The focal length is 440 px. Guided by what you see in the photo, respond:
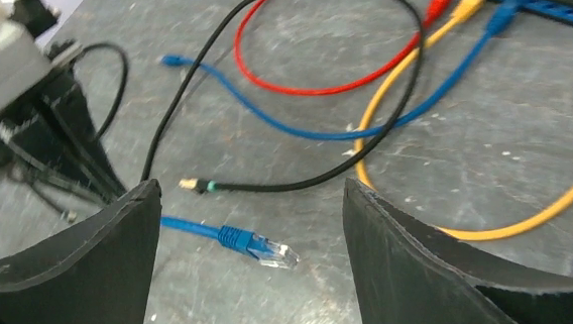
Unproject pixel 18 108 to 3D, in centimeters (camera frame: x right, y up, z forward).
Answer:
(-14.6, 2.9, 22.5)

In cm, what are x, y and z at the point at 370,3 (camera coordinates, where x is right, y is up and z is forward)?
(8.5, 16.2, 44.2)

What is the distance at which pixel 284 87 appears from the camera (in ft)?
1.46

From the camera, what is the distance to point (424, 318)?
82 millimetres

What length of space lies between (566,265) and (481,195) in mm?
65

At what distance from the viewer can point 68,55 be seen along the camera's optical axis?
0.820ft

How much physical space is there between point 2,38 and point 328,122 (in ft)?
0.92

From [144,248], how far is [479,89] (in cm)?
31.5

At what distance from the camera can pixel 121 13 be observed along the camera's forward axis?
2.121ft

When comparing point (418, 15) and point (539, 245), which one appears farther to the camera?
point (418, 15)

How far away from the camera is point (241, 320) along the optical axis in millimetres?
364

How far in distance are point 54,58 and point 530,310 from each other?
262mm

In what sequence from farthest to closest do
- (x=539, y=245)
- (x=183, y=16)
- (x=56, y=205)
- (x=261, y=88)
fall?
(x=183, y=16)
(x=56, y=205)
(x=261, y=88)
(x=539, y=245)

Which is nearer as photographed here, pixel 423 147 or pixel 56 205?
pixel 423 147

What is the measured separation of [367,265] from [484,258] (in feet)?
0.13

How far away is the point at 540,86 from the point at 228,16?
0.33 m

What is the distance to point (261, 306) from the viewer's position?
0.36 meters

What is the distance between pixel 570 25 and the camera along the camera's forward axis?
34.5cm

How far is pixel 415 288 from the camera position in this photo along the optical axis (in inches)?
3.38

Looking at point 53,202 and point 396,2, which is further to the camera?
point 53,202

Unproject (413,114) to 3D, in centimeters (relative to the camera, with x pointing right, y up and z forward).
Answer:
(10.3, 4.0, 36.6)

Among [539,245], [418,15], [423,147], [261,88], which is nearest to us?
[539,245]

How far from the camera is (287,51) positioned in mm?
464
